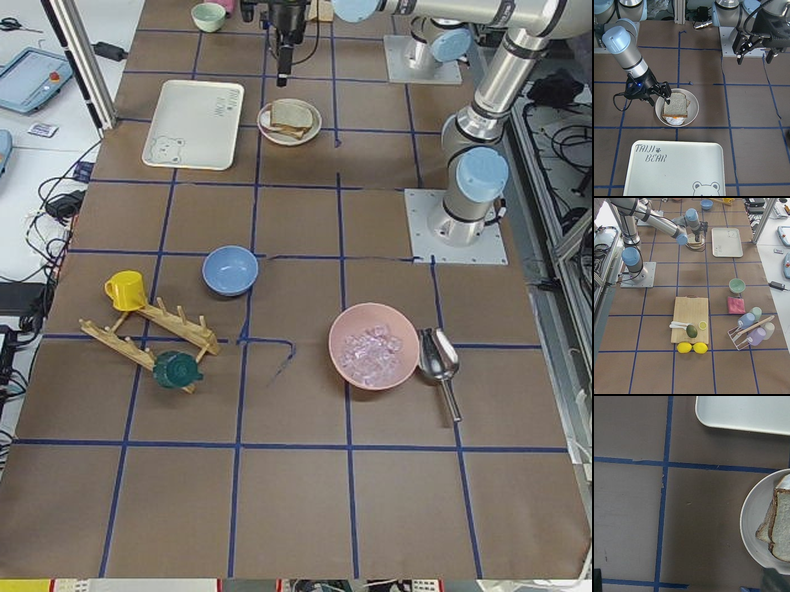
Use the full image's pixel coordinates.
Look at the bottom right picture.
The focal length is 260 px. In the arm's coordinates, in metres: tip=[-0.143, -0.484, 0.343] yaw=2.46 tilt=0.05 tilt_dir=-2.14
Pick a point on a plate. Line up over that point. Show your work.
Plate: at (750, 514)
Where the gripper would land: (666, 501)
Gap right in the image ≈ 0.162 m
Gap up in the image ≈ -0.025 m
Image right, in the arm's axes = (cos(yaw), sin(yaw)) = (cos(2.46), sin(2.46)) = (-0.777, 0.630)
Image up, in the arm's axes = (-sin(yaw), cos(yaw)) = (-0.630, -0.777)
Move = gap right · image right + gap up · image up = 0.162 · (-0.777, 0.630) + (-0.025) · (-0.630, -0.777) = (-0.110, 0.121) m
Target = tip + move = (-0.143, -0.484) + (-0.110, 0.121) = (-0.253, -0.363) m
Length of the move = √((-0.110)² + 0.121²) = 0.164 m
Lined up before moving (within 0.02 m)? 0.164 ≥ 0.02, so no
